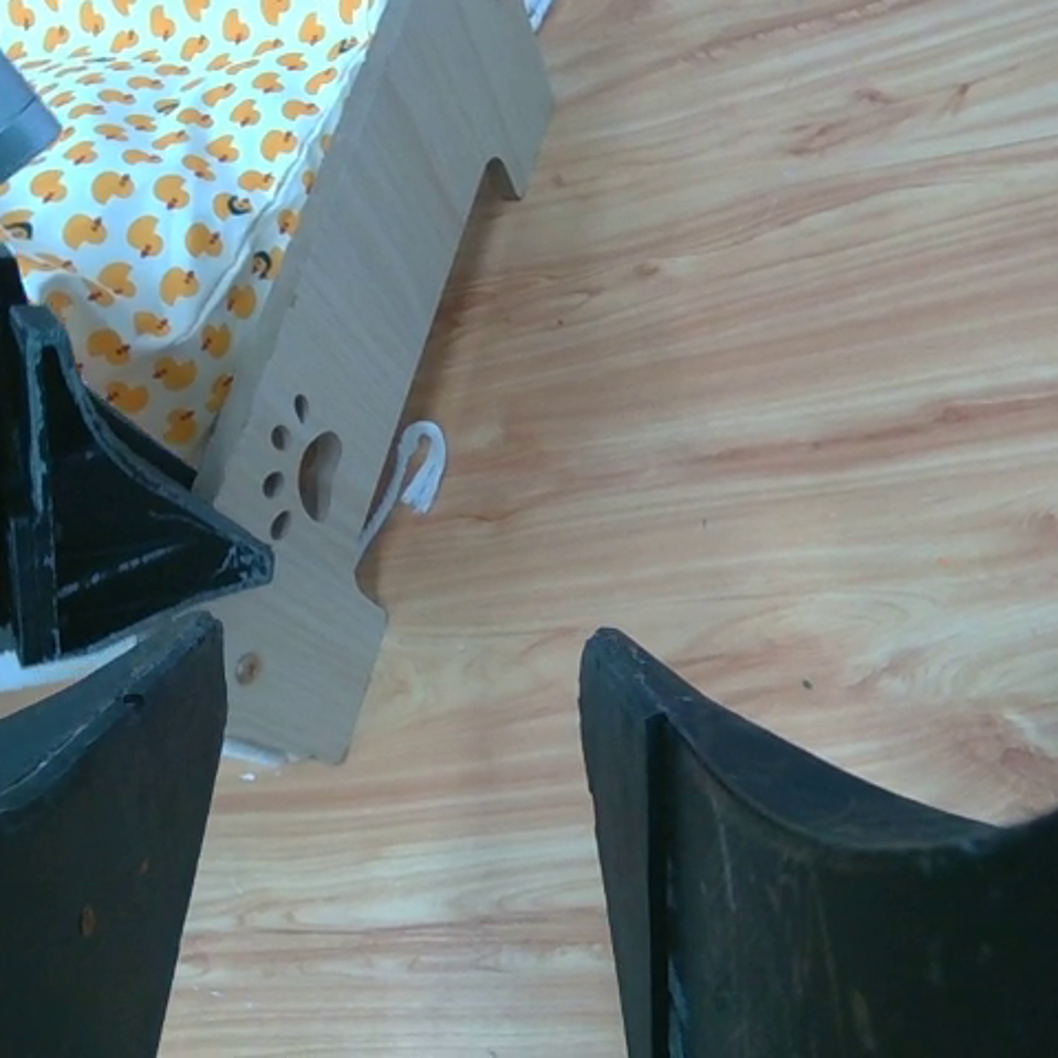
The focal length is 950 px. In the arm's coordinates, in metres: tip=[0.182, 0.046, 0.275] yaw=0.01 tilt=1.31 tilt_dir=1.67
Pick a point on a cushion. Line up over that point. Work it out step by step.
Cushion: at (195, 87)
Where the gripper would land: (648, 821)
Error right in the picture ~ -0.158 m
Error up in the picture ~ 0.319 m
Picture right, in the arm's axes = (cos(yaw), sin(yaw)) = (cos(0.01), sin(0.01)) = (1.000, 0.010)
Picture up, in the arm's axes = (-sin(yaw), cos(yaw)) = (-0.010, 1.000)
Move = error right * picture right + error up * picture up = -0.158 * (1.000, 0.010) + 0.319 * (-0.010, 1.000) = (-0.161, 0.317) m
New position = tip + move = (0.182, 0.046) + (-0.161, 0.317) = (0.021, 0.363) m
Length of the move = sqrt((-0.161)**2 + 0.317**2) = 0.356 m
Lined up before the move (within 0.02 m)? 0.356 >= 0.02, so no
